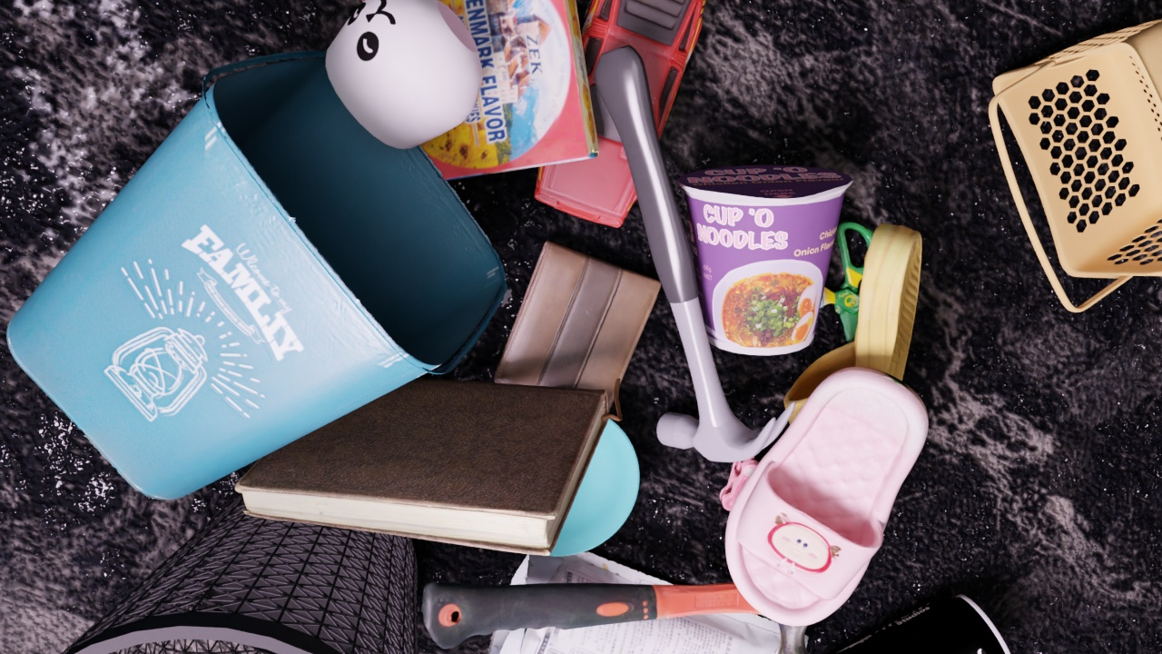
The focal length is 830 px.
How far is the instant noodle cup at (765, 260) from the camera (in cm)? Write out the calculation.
Opposite edges: (765, 165), (765, 356)
True size ≈ 14.1 cm
Size in the image = 356 − 165 = 191 px
Depth = focal length × true size ÷ size in the image = 830 × 14.1 ÷ 191 = 61.3 cm
